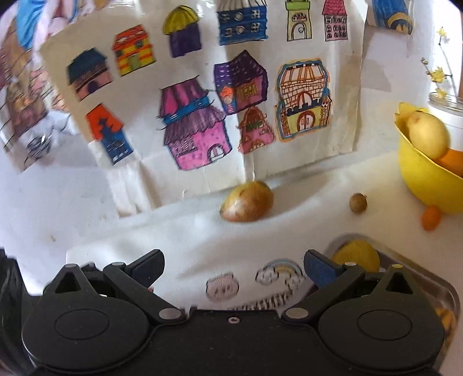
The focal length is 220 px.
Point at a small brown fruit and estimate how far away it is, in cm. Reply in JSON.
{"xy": [249, 200], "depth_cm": 26.1}
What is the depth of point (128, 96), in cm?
19.2
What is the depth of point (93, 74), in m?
0.16
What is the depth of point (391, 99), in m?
0.26
